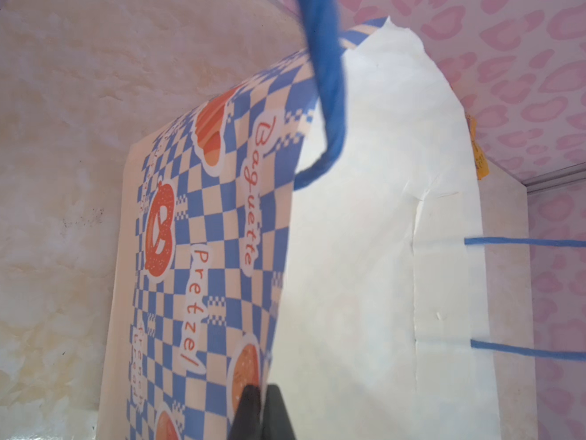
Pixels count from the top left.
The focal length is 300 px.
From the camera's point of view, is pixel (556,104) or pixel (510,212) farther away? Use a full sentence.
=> For pixel (510,212) versus pixel (556,104), the deeper object is pixel (510,212).
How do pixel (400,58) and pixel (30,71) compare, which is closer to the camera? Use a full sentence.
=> Of pixel (400,58) and pixel (30,71), the shallower in depth is pixel (400,58).
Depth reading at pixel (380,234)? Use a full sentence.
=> Judging by eye, pixel (380,234) is 0.290 m from the camera.
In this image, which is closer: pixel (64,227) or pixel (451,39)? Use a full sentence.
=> Looking at pixel (64,227) and pixel (451,39), what sits nearer the lens is pixel (64,227).
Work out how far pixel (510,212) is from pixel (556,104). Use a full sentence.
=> In the real scene, pixel (510,212) and pixel (556,104) are separated by 0.242 m, point to point.
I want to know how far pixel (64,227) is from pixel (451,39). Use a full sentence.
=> The distance separating pixel (64,227) and pixel (451,39) is roughly 0.684 m.
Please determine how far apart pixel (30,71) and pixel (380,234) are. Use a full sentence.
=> Measured point to point, pixel (30,71) and pixel (380,234) are 0.417 m apart.
